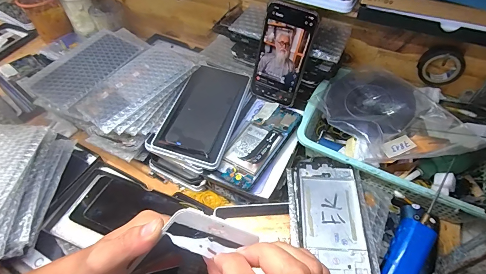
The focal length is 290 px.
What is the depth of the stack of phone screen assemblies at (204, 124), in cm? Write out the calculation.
Endpoints: (216, 68), (180, 158)
Real size ~ 15.4 cm
Size in pixels = sqrt((216 - 180)**2 + (158 - 68)**2) = 97 px
Distance from the camera = focal length * real size / size in pixels = 290 * 15.4 / 97 = 46.0 cm
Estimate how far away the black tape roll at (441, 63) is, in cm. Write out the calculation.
Endpoints: (416, 66), (465, 66)
Real size ~ 7.2 cm
Size in pixels = 465 - 416 = 49 px
Distance from the camera = focal length * real size / size in pixels = 290 * 7.2 / 49 = 42.6 cm
